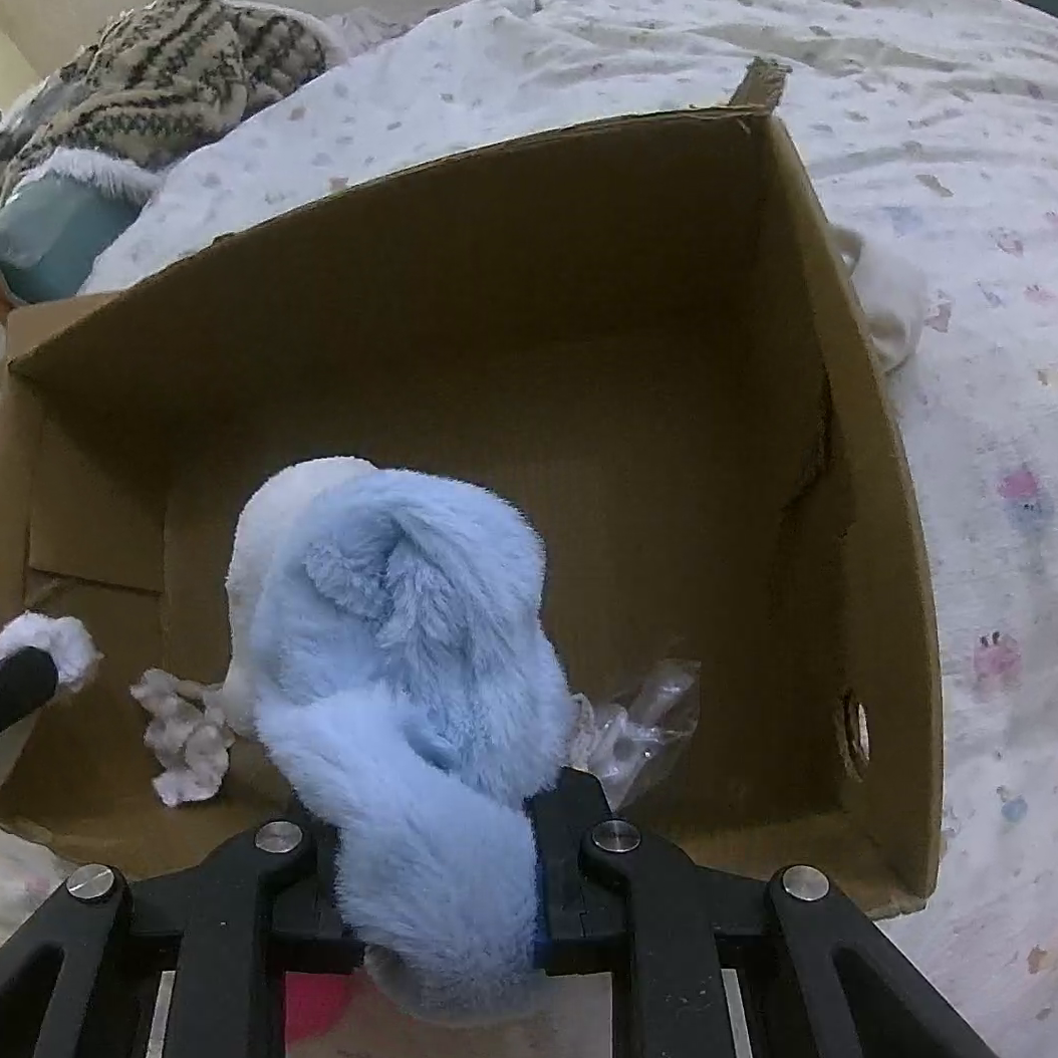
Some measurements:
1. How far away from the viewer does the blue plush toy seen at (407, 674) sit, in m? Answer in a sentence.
Measured from the camera, the blue plush toy seen at (407, 674) is 0.09 m away.
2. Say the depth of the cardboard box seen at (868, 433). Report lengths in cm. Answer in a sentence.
The range from the camera to the cardboard box seen at (868, 433) is 10 cm.
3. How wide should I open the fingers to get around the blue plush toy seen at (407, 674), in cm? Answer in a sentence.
The span of the blue plush toy seen at (407, 674) from edge to edge is 5 cm.
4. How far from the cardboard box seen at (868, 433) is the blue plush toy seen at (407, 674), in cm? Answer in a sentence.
Between the blue plush toy seen at (407, 674) and the cardboard box seen at (868, 433), the distance is 10 cm.
